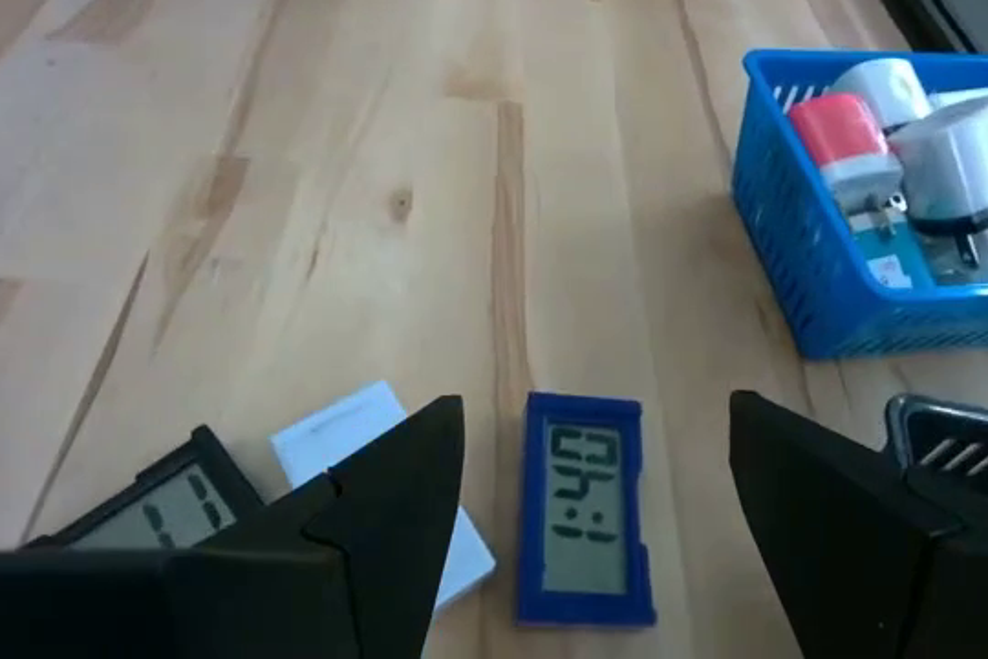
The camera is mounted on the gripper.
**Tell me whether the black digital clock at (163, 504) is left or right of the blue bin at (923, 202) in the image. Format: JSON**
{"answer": "left"}

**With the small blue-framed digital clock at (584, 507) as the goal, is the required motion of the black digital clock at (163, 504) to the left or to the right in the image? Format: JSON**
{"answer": "right"}

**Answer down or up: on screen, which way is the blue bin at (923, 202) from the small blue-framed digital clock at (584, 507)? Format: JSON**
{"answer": "up"}

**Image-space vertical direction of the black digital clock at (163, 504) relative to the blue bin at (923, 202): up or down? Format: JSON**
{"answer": "down"}

